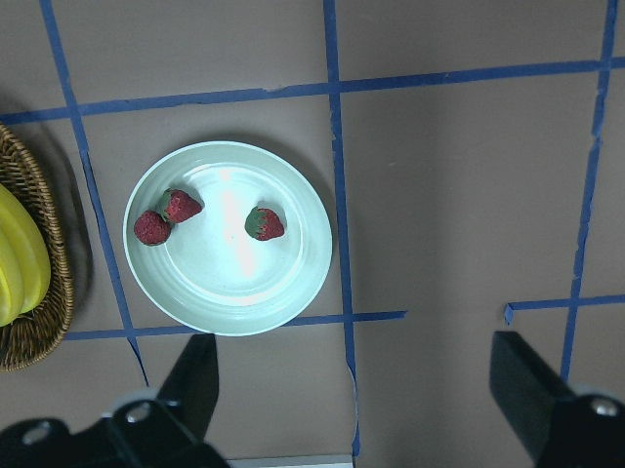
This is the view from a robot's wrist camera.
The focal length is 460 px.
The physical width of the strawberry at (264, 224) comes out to 3.3 centimeters.
